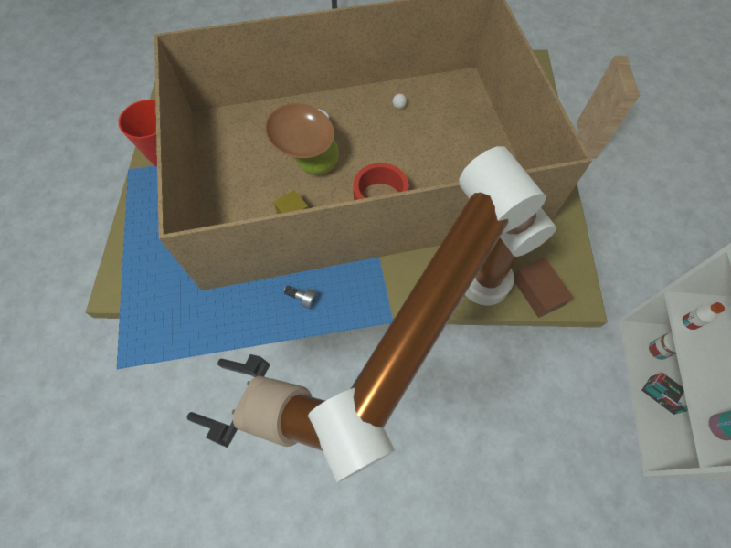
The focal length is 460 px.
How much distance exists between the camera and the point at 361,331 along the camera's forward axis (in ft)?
5.57

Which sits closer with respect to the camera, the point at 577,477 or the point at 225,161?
the point at 225,161

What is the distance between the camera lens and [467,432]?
1.55 metres

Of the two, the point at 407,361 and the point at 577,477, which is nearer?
the point at 407,361

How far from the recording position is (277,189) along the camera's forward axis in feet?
2.71

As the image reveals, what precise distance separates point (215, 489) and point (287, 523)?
0.26 meters

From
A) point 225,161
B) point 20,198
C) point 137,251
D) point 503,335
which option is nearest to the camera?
point 137,251

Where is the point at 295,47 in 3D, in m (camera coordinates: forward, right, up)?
(0.832, -0.127, 0.411)

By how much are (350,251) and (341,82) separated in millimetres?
400

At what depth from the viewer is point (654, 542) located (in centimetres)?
140.6

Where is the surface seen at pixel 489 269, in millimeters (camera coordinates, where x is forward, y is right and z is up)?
(663, 179, 6)

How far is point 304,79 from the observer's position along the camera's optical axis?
0.90m

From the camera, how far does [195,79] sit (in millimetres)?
847

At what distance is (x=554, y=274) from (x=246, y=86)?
66.0cm

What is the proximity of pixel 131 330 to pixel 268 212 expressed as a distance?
292 millimetres

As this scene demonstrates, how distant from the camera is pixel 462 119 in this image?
0.90 meters

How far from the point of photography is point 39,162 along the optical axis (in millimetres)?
2040
